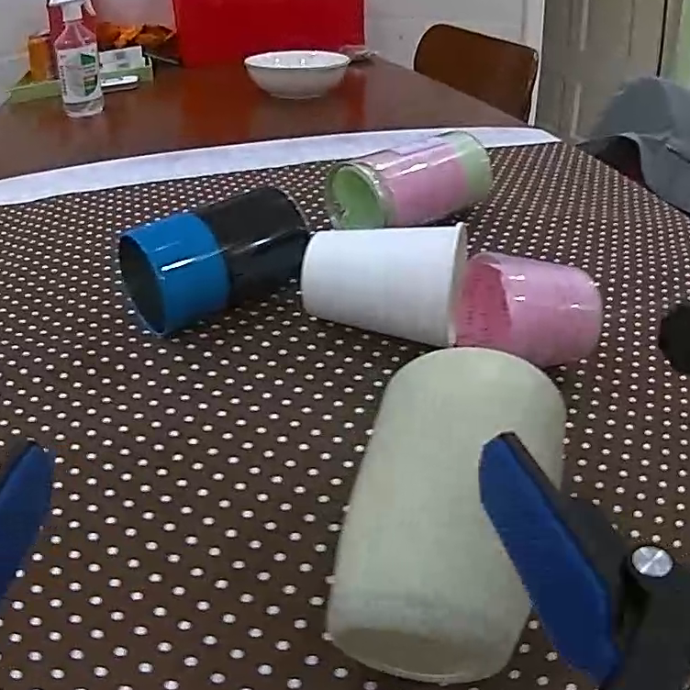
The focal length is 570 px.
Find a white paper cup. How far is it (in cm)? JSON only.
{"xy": [383, 281], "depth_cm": 30.0}
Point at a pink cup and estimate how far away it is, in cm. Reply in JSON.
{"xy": [540, 314], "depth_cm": 26.7}
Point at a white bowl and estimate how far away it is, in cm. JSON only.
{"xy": [285, 73], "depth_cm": 80.8}
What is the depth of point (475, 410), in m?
0.177
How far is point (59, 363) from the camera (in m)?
0.324
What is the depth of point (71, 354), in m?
0.330
